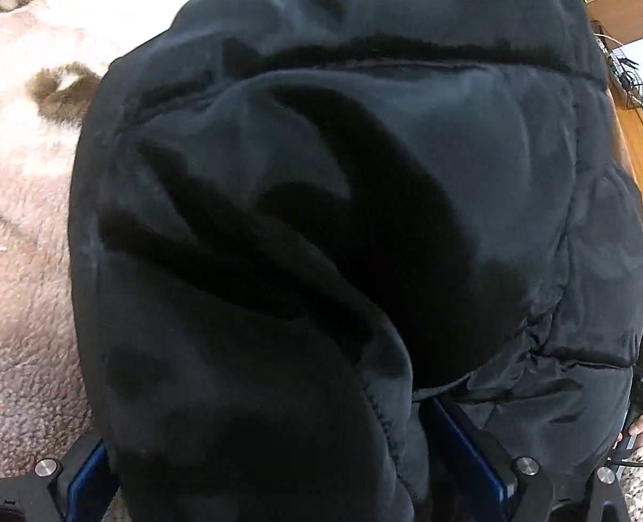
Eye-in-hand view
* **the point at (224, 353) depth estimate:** 6.2 cm.
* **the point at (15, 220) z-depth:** 7.1 cm.
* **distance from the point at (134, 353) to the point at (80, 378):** 3.5 cm.
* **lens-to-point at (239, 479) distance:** 5.8 cm.
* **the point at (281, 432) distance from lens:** 6.1 cm.
